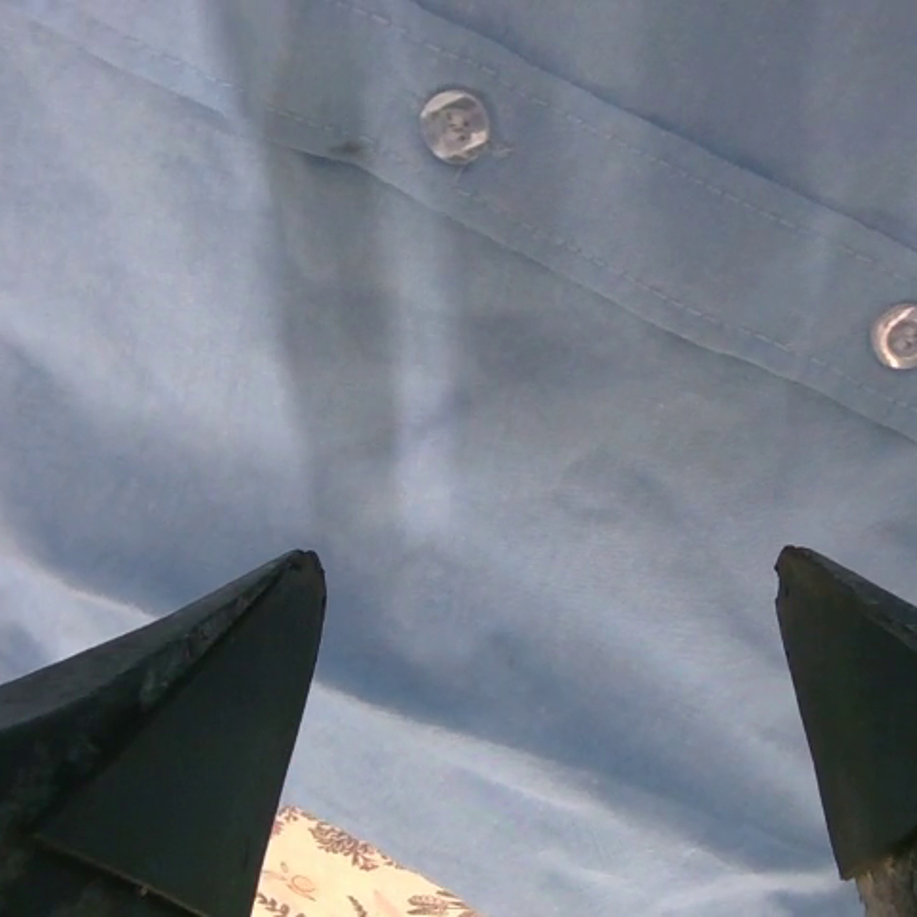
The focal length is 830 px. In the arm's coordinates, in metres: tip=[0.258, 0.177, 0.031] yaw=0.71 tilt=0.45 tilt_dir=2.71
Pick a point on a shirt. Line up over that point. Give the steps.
Shirt: pixel (197, 335)
Where the gripper would land: (568, 514)
Offset right in the image ≈ -0.073 m
Offset up in the image ≈ 0.034 m
Image right, in the arm's axes = (cos(yaw), sin(yaw)) = (cos(0.71), sin(0.71)) = (0.758, 0.652)
Image up, in the arm's axes = (-sin(yaw), cos(yaw)) = (-0.652, 0.758)
Move = offset right × image right + offset up × image up = -0.073 × (0.758, 0.652) + 0.034 × (-0.652, 0.758) = (-0.078, -0.022) m
New position = tip + move = (0.258, 0.177) + (-0.078, -0.022) = (0.180, 0.155) m
Distance to move = √((-0.078)² + (-0.022)²) = 0.081 m
Lined up before moving (within 0.02 m)? 0.081 ≥ 0.02, so no
